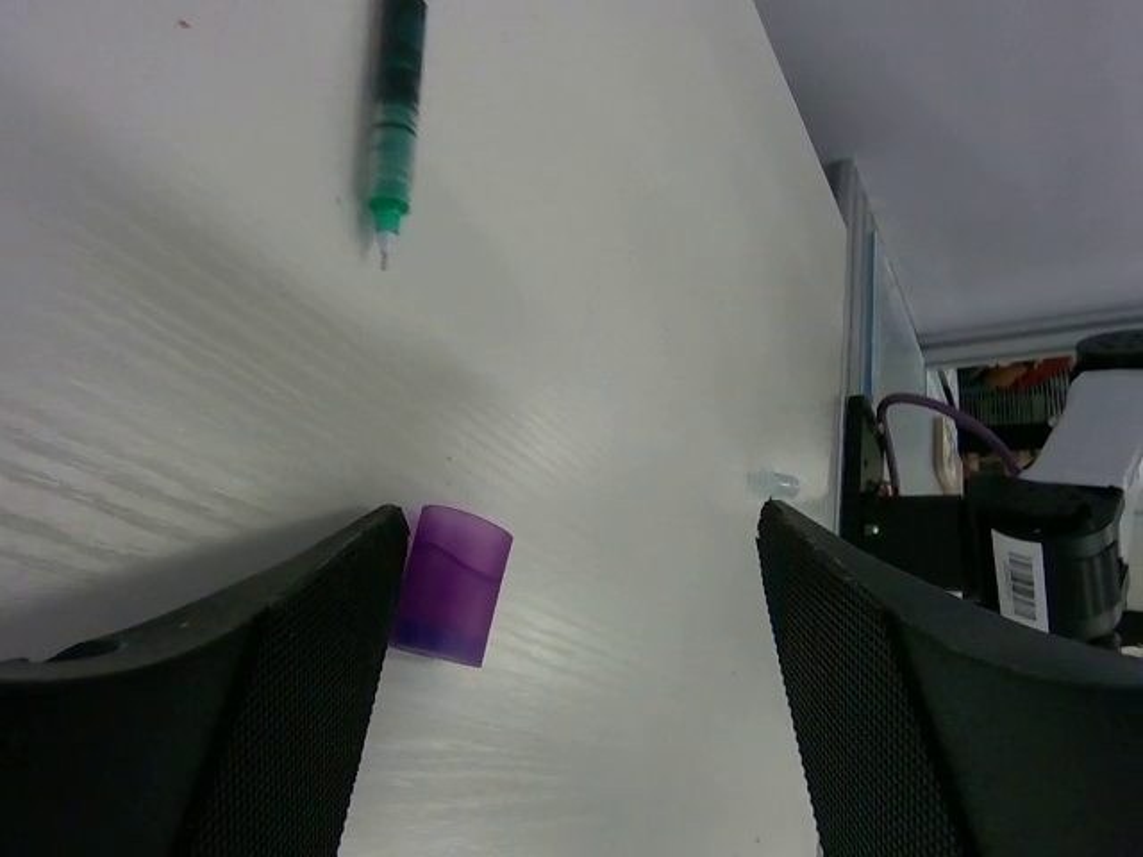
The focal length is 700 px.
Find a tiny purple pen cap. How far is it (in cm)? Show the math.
Pixel: (458, 554)
Edge pixels: (434, 655), (468, 513)
Apparent size = √((468 − 434)² + (655 − 513)²) = 146 px
Physical size ≈ 2.9 cm
Depth = focal length × physical size / apparent size = 700 × 2.9 / 146 = 13.9 cm
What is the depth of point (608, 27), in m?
0.246
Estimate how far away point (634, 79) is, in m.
0.260
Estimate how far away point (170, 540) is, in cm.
11.2
